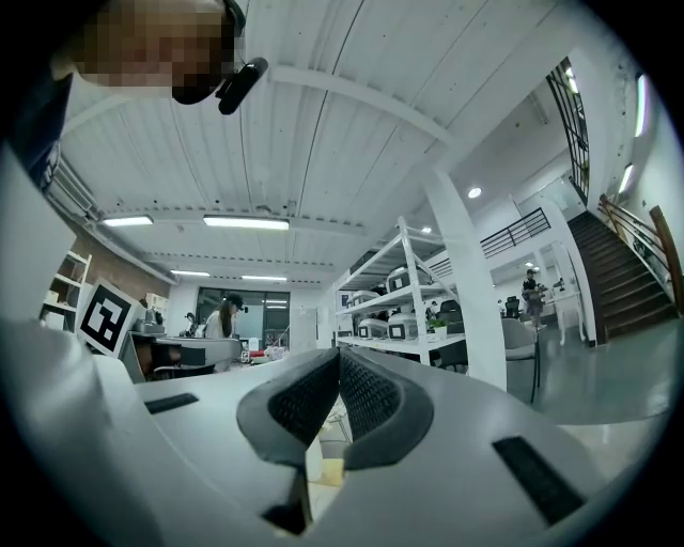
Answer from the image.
Query: Depth to the surface at (484,294), please. [meters] No need to be exact. Number only.
Result: 1.0
Query: Tell me the distance between the surface at (217,191) and the surface at (246,255). [meters] No need to be exact. Number only.
Result: 2.1
Query: Range to the surface at (490,284)? [meters] No need to be exact. Number only.
Result: 1.0
Query: need distance the surface at (276,235) to the surface at (289,244)
[meters] No need to be exact. Number only.
Result: 0.4
Query: Would the surface at (276,235) be more than 7 m from the camera in this shot?
Result: No.
Query: Looking at this photo, is the surface at (229,152) or the surface at (217,191) farther from where the picture was taken?
Result: surface at (217,191)
